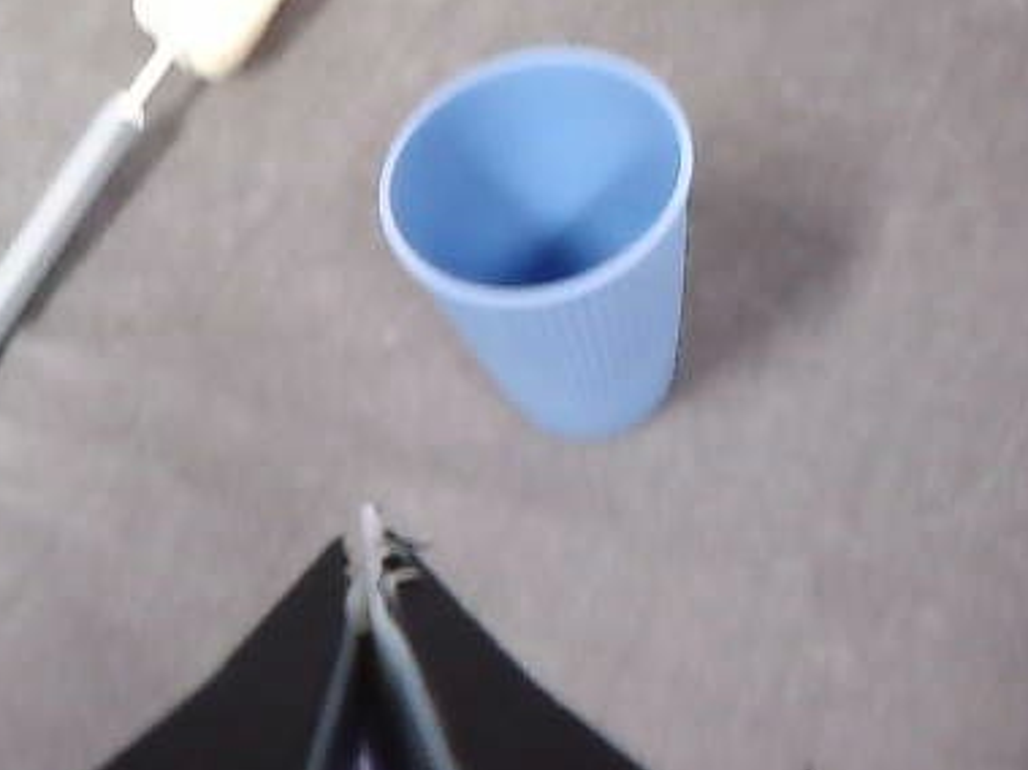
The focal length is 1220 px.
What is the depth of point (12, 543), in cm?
43.6
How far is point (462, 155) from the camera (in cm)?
35.0
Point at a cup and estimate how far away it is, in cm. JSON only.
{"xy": [538, 180], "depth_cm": 36.9}
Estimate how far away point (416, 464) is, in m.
0.405
